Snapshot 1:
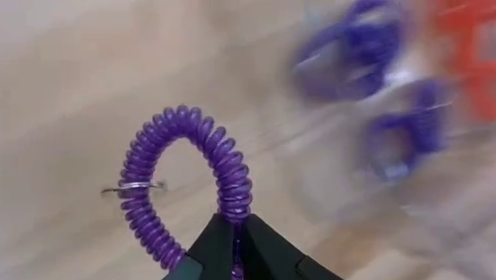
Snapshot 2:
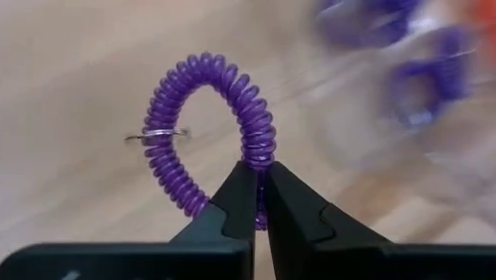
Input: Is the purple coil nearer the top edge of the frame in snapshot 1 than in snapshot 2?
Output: No.
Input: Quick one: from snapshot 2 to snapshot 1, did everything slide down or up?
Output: Down.
